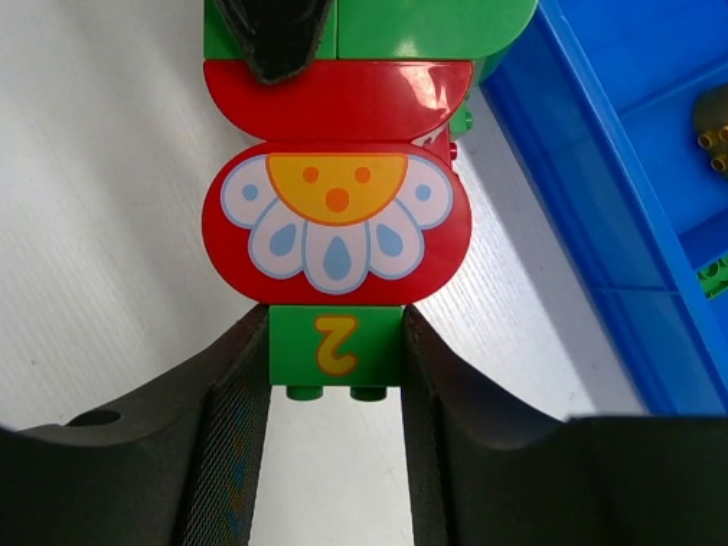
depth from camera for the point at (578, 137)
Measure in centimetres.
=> around 26.5 cm
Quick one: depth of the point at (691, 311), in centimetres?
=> around 24.6 cm
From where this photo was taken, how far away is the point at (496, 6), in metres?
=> around 0.129 m
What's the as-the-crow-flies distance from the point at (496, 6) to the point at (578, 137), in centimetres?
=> around 15.3 cm
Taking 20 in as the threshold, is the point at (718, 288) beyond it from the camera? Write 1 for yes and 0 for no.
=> 0
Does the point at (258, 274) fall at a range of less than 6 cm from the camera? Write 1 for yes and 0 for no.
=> 0
